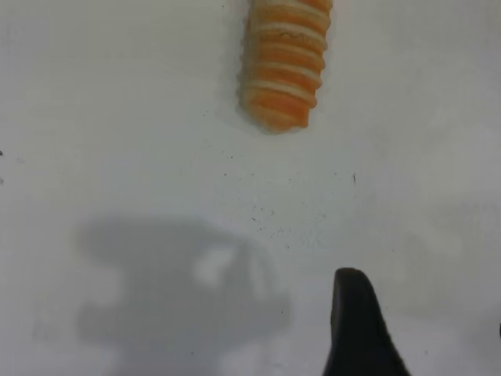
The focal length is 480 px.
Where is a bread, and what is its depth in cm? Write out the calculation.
Pixel: (284, 63)
Endpoints: (244, 58), (322, 68)
Span in pixels = √((322 - 244)² + (68 - 58)²) = 79 px
Real span ≈ 6.0 cm
Distance from the camera = focal length · real span / span in pixels = 480 · 6.0 / 79 = 36.5 cm
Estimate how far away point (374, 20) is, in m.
0.41
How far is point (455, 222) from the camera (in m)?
0.41
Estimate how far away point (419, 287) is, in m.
0.40
